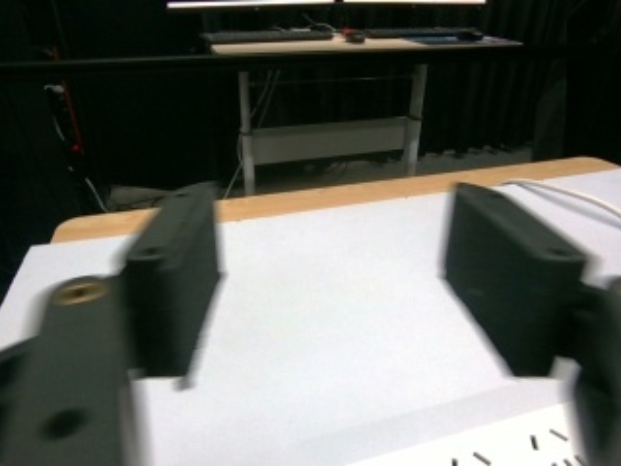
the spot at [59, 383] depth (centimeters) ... 6.0
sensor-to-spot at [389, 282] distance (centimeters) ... 36.0
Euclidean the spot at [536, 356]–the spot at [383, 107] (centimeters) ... 236.8
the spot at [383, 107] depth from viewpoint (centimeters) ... 231.2
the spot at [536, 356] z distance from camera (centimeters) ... 8.0
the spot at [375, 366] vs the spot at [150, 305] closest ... spot at [150, 305]
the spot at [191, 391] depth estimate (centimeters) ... 25.9
